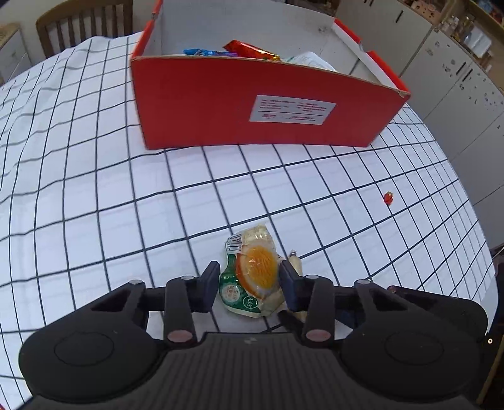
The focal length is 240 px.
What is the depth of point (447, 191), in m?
0.302
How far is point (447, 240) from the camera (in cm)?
25.5
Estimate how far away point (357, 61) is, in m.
0.258
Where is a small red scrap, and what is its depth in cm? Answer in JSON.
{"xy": [387, 198], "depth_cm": 25.0}
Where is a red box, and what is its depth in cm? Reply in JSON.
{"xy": [191, 100], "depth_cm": 17.1}
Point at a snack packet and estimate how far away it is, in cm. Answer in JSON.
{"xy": [249, 286], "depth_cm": 14.1}
